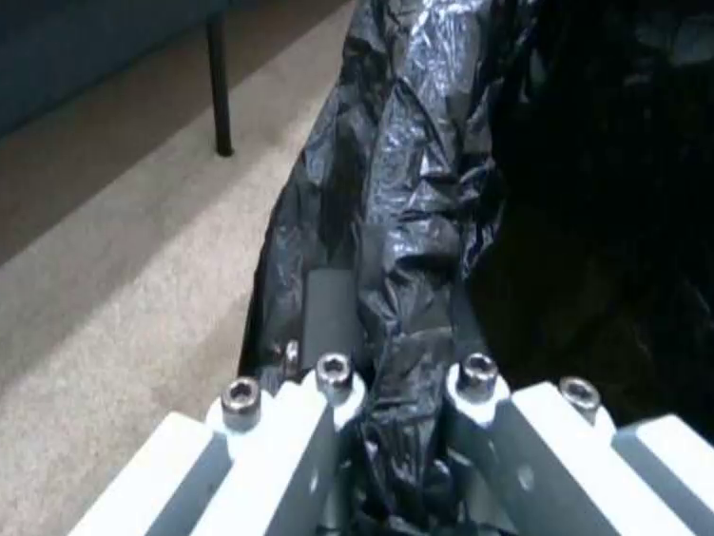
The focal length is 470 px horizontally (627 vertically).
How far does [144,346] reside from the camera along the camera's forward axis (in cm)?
53.0

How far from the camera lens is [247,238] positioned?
2.149ft

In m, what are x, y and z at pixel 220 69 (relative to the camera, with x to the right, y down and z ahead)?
(-0.213, -0.231, 0.706)

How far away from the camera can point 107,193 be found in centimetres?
66.7

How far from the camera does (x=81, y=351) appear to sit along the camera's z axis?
0.51 meters

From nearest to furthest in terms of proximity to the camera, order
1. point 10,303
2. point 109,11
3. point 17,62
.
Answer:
point 17,62 < point 109,11 < point 10,303

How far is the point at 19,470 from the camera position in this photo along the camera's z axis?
430 millimetres

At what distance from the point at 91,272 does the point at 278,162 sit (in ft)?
1.03

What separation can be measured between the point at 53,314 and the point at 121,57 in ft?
0.80

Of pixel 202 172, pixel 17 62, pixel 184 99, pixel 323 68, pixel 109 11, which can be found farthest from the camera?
pixel 323 68

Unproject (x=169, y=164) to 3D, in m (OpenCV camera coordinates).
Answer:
(-0.300, -0.124, 0.725)

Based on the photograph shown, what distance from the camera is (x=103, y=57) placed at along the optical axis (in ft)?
1.55

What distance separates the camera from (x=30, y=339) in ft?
1.68

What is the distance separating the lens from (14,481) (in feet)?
1.39

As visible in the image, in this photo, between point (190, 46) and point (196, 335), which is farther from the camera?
point (190, 46)

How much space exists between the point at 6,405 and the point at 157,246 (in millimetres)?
225

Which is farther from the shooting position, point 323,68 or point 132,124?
point 323,68

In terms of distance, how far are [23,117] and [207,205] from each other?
0.28m

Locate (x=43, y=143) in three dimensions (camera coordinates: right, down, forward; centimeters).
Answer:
(-50.2, -14.9, 71.0)

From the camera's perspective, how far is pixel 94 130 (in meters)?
0.75

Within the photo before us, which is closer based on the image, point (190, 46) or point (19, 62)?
point (19, 62)

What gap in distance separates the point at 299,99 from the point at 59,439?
612 mm

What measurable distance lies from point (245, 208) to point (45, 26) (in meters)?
0.33
